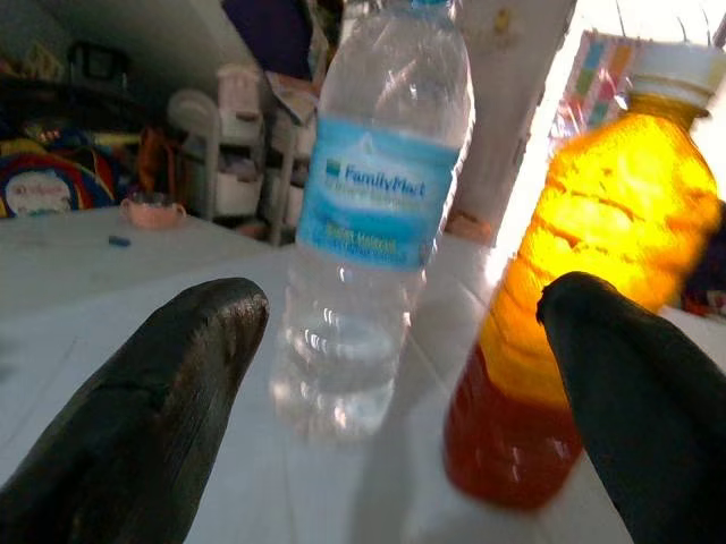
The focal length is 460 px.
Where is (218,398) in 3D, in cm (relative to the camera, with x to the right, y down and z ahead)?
(-2.4, 2.2, 7.8)

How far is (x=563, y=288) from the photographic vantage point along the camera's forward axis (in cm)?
9.6

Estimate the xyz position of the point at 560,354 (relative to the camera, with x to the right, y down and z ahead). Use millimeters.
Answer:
(40, 18, 93)

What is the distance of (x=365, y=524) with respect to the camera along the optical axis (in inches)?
8.53

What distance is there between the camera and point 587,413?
0.085 metres

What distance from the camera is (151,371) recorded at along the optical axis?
0.203 feet

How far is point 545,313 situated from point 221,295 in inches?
2.61

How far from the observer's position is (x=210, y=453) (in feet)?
0.249

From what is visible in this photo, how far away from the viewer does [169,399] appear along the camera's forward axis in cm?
6.0

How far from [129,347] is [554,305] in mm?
78

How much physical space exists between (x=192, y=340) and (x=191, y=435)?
0.014m

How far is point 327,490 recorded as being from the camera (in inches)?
9.06

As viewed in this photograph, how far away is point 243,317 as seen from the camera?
0.092 meters

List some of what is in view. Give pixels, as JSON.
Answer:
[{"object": "orange juice bottle", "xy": [618, 210]}, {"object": "water bottle", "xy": [369, 215]}]

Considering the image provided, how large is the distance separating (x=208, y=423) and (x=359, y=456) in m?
0.201
